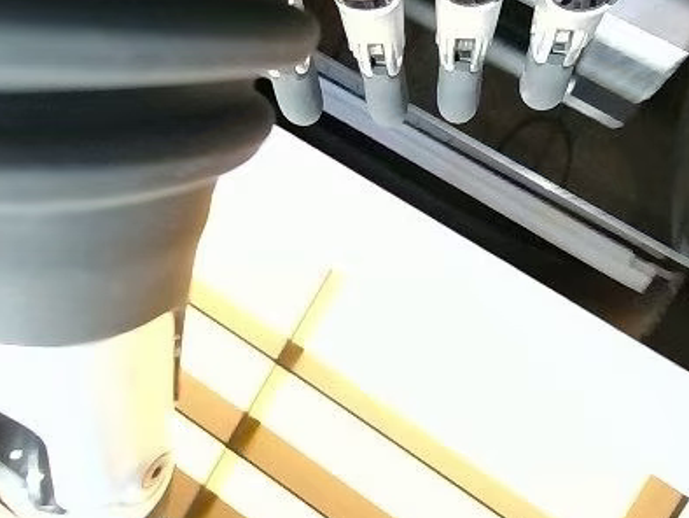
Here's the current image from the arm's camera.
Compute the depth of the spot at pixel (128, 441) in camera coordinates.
Close to 11.4 centimeters.
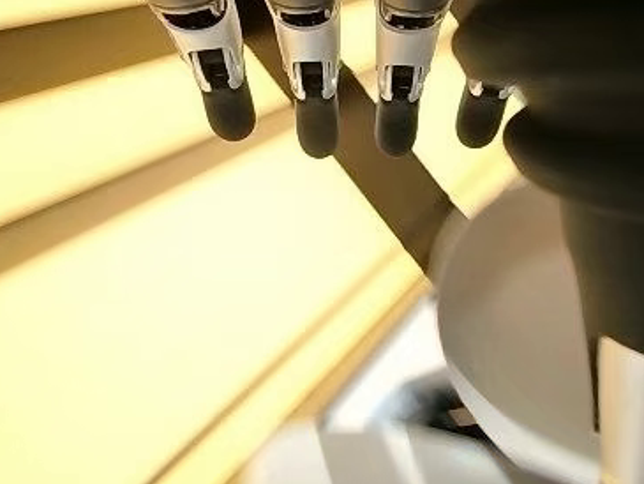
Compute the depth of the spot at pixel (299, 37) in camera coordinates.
Close to 15.3 centimeters.
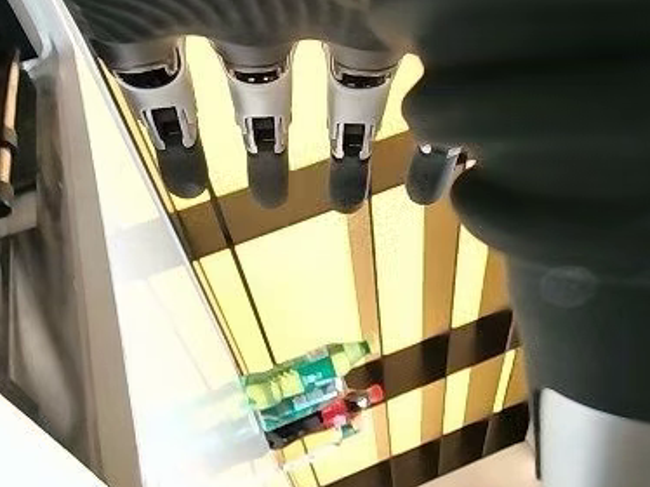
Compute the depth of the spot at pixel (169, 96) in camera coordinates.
Close to 13.4 centimeters.
